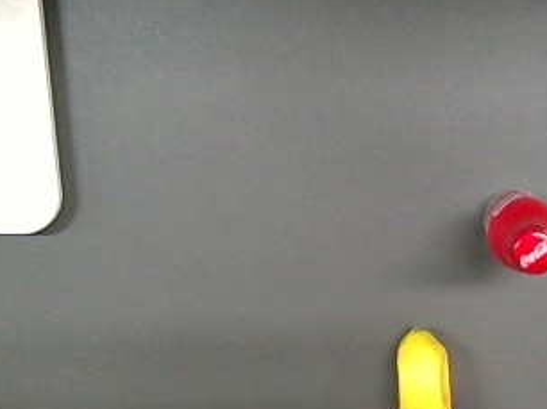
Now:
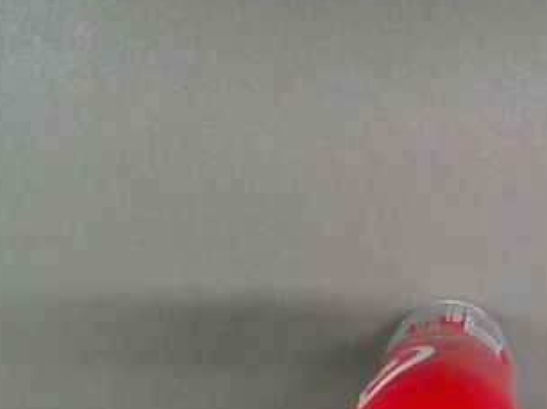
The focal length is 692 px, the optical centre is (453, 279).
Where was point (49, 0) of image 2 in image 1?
[304, 40]
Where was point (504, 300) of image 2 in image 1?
[543, 186]
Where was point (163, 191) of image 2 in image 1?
[365, 137]
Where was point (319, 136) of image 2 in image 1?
[445, 104]
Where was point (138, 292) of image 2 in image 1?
[352, 190]
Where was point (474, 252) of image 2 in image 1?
[527, 161]
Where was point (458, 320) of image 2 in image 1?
[523, 192]
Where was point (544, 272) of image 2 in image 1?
out of view
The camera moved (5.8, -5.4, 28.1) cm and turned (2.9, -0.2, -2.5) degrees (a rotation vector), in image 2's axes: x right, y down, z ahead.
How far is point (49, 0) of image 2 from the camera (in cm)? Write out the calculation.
Match in image 1: (304, 40)
Lens distortion: too large to triangulate
Depth ≈ 28.3 cm
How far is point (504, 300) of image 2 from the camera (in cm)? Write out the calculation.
Match in image 1: (543, 186)
Lens distortion: small
Corrected for the turn = (543, 186) rotated by (-2.9, 0.2, 2.5) degrees = (548, 225)
Disparity in y = 225 - 300 = -75 px
Pixels from centre = 225 - 279 = -54 px
Depth = (focal length * move down - pixels from centre * move ahead) / disparity = (692 * (-5.4) - (-54) * 28.1) / (-75) = (-3736.8 - (-1517.4)) / (-75) = -2219.4 / (-75) = 29.6 cm
